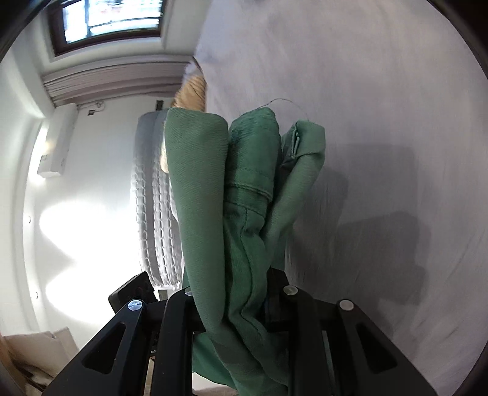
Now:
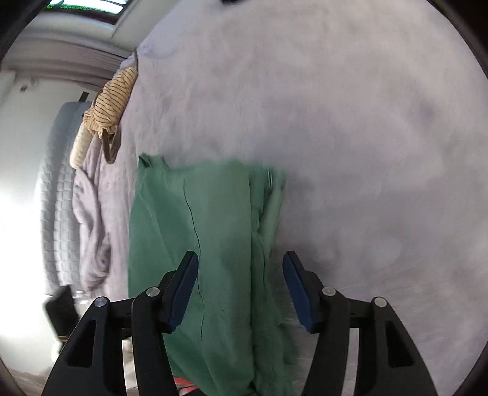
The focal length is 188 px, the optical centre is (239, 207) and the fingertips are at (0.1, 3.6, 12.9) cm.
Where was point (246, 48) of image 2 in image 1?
[303, 50]
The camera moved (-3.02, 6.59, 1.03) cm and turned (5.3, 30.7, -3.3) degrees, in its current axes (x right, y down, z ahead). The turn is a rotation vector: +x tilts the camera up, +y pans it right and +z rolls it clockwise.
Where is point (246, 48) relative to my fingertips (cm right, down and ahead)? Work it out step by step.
In image 1: (303, 50)
Lens distortion: too large to triangulate
Estimated depth ≈ 19.1 cm
Right of the camera ≈ 1.0 cm
Down from the camera ≈ -22.3 cm
Offset = (right, down, depth) - fingertips = (1.0, -22.3, 19.1) - (0.1, 3.6, 12.9) = (0.9, -25.9, 6.2) cm
Between the fingers? no
